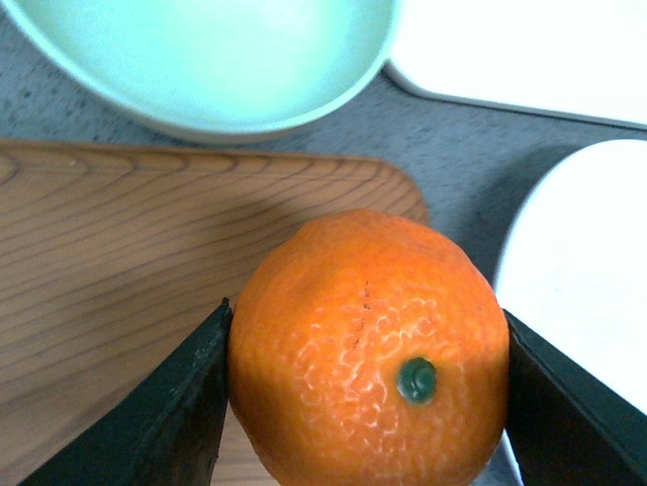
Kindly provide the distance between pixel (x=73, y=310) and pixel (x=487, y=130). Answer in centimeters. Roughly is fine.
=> Approx. 22 centimeters.
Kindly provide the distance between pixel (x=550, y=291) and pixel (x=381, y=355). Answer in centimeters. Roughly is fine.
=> Approx. 18 centimeters.
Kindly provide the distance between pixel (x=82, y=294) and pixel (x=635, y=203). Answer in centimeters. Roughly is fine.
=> Approx. 28 centimeters.
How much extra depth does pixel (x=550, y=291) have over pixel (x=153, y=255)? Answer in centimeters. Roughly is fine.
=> Approx. 6 centimeters.
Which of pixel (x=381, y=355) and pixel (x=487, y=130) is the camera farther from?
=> Pixel (x=487, y=130).
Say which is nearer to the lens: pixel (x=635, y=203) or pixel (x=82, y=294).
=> Pixel (x=82, y=294).
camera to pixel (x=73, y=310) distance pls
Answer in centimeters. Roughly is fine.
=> Approx. 14 centimeters.
